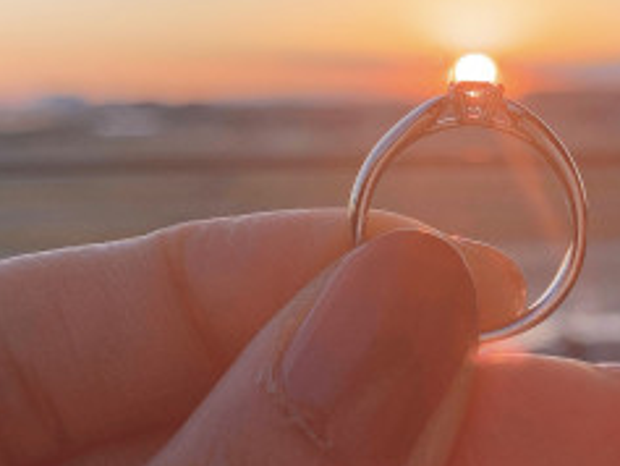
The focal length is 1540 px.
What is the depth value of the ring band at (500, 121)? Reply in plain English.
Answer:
From the lens, the ring band at (500, 121) is about 0.126 metres away.
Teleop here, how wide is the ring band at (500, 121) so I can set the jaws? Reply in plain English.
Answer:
The span of the ring band at (500, 121) from edge to edge is 0.019 metres.
